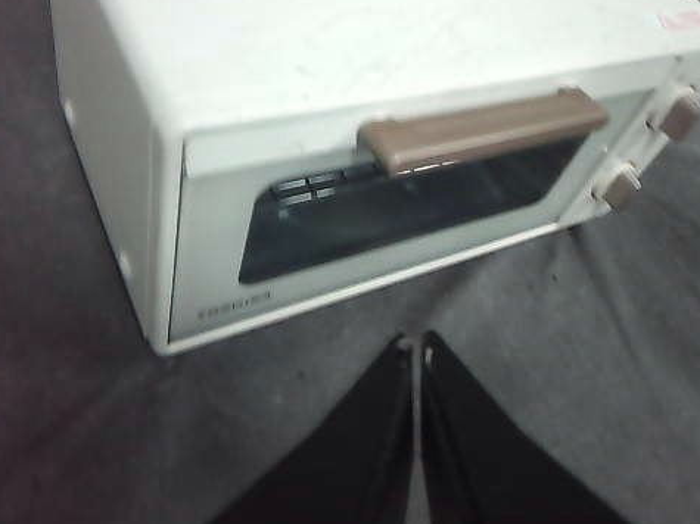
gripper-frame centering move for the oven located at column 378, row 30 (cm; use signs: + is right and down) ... -2.0, -3.3
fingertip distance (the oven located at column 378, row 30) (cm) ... 21.5
